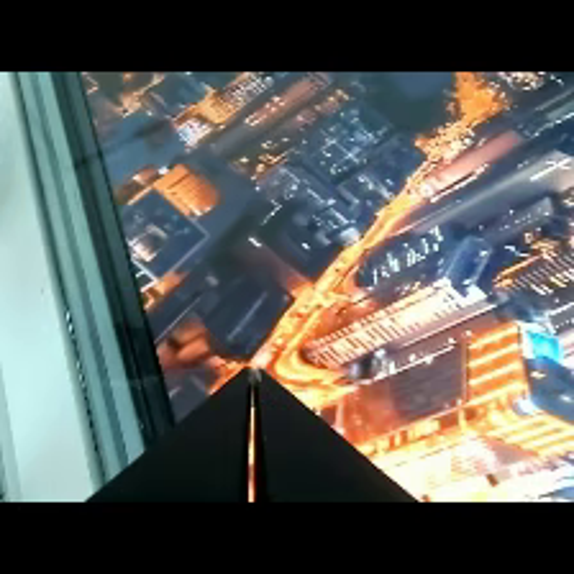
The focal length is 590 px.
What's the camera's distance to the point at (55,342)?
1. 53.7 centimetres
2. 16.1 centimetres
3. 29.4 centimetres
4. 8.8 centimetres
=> 1
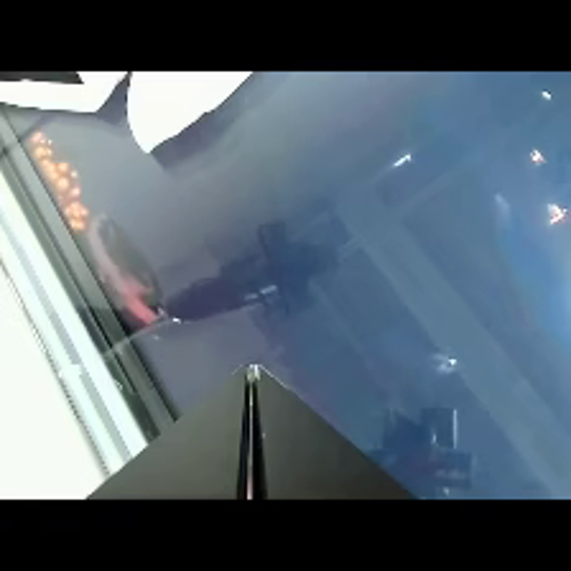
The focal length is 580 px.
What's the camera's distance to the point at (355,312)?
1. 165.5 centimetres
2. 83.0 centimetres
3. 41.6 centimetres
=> 3
